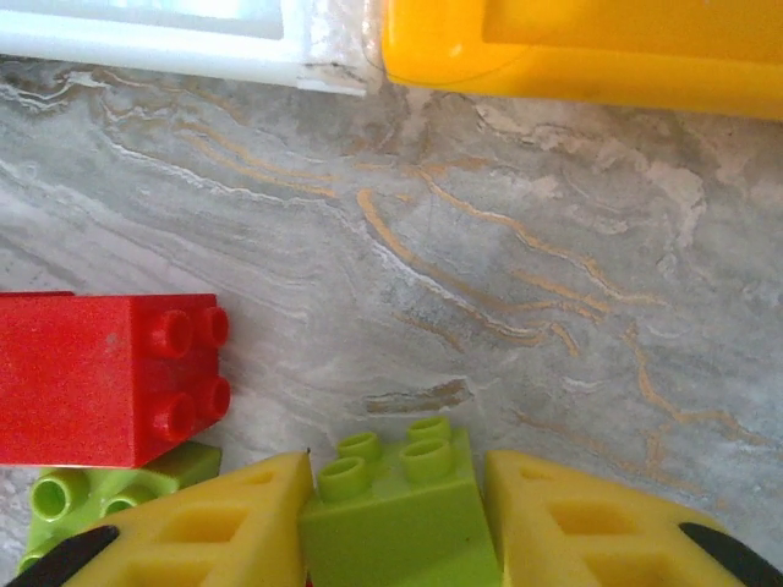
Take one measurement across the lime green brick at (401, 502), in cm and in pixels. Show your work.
Physical span ≈ 3.1 cm
Opposite edges: (308, 502), (481, 502)
Span in the image = 481 − 308 = 173 px
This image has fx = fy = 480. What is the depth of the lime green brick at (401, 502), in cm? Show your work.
Distance from the camera = focal length × physical span / span in the image = 480 × 3.1 / 173 = 8.6 cm
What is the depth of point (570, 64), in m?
0.071
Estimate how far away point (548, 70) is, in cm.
7.2
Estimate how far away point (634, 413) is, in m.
0.105
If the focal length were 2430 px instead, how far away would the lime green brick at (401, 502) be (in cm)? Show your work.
Distance from the camera = focal length × physical span / span in the image = 2430 × 3.1 / 173 = 43.5 cm
